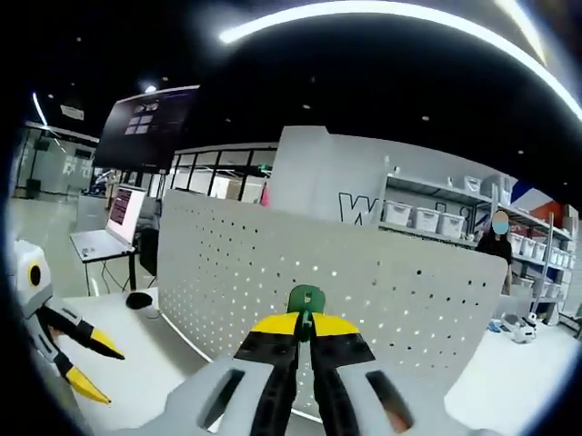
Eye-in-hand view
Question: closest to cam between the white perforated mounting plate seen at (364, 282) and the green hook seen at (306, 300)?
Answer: The green hook.

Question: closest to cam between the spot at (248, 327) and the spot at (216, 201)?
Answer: The spot at (248, 327).

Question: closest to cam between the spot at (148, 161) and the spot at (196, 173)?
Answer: The spot at (148, 161).

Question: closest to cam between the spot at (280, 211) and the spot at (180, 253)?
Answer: The spot at (280, 211).

